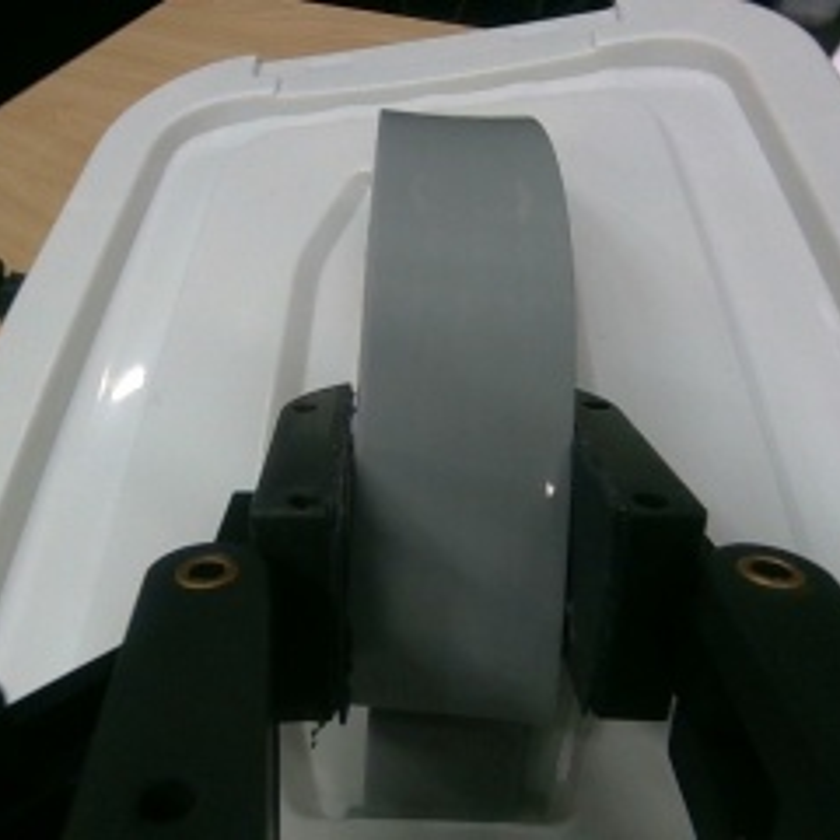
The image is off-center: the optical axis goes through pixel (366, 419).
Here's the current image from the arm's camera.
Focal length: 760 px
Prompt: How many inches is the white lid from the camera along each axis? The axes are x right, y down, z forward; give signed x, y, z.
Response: (2.7, -0.5, 5.3)

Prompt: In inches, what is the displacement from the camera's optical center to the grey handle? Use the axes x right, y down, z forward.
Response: (0.5, 0.3, 3.5)

